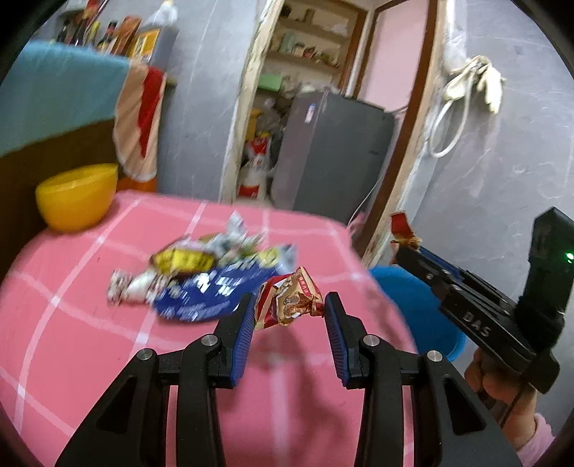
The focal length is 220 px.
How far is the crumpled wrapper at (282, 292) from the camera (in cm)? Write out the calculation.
True size: about 2.9 cm
Edge pixels: (278, 276), (291, 323)
Apparent size = sqrt((291 - 278)^2 + (323 - 276)^2) = 49 px
Depth = focal length * true size / apparent size = 220 * 2.9 / 49 = 13.0 cm
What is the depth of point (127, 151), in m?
0.355
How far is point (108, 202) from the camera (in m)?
0.220
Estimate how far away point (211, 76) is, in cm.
49.7
